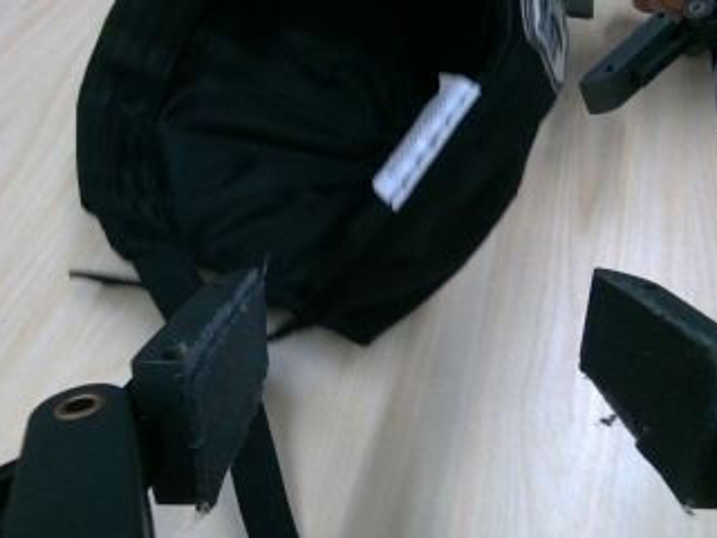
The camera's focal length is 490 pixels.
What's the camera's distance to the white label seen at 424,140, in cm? 17.1 cm
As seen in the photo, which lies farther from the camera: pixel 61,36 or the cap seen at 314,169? pixel 61,36
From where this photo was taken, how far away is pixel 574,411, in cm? 18.3 cm
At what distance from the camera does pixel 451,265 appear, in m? 0.184 m
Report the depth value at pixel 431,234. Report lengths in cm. 17.4 cm
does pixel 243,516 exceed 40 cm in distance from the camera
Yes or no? no
